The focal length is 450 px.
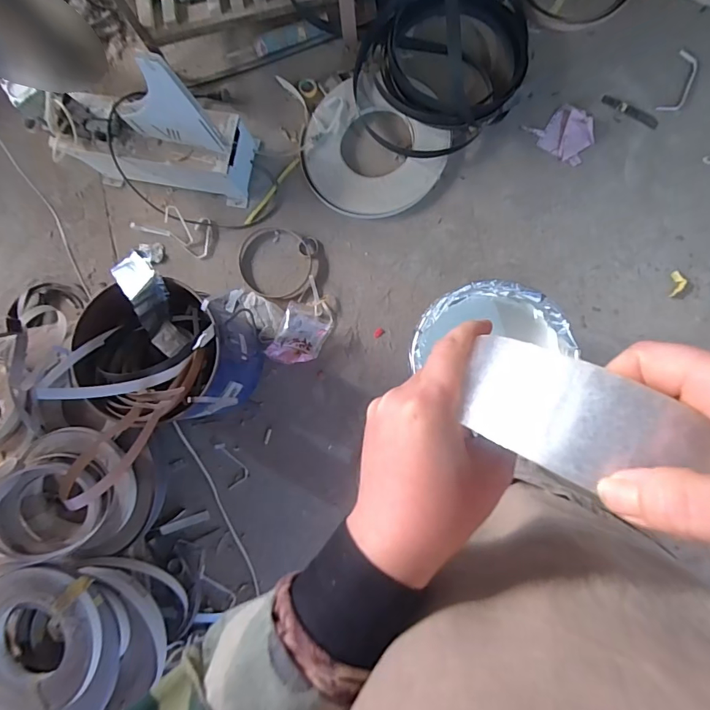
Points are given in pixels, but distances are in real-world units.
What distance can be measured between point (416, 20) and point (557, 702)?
1542mm

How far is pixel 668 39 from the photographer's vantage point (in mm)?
1189

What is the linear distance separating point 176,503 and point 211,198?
2.811ft

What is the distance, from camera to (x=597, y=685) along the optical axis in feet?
0.534

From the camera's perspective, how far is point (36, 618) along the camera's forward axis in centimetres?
101.7

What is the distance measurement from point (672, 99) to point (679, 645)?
145.4 centimetres

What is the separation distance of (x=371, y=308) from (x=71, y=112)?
2.908ft

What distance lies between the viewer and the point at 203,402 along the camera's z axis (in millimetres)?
865

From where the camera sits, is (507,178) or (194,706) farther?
(507,178)

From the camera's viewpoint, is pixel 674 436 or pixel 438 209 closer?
pixel 674 436

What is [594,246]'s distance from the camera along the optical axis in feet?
3.880

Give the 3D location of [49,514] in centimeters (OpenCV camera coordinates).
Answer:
(-71.1, 37.1, 104.1)

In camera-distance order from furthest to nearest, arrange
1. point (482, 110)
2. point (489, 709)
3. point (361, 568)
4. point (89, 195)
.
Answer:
point (89, 195) > point (482, 110) > point (361, 568) > point (489, 709)

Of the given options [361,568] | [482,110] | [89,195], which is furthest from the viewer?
[89,195]

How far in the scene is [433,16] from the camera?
1.251 meters

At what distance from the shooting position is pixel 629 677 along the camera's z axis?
0.542ft

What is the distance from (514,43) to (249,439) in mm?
1294

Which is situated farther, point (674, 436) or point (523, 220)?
point (523, 220)

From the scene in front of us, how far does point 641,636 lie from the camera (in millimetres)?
186

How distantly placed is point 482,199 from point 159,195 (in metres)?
0.915

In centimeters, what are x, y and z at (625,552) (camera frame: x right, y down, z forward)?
(15.3, 11.2, 25.9)

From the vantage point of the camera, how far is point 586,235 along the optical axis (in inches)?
46.61

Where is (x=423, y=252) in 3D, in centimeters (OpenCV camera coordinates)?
(18.4, -27.8, 120.7)
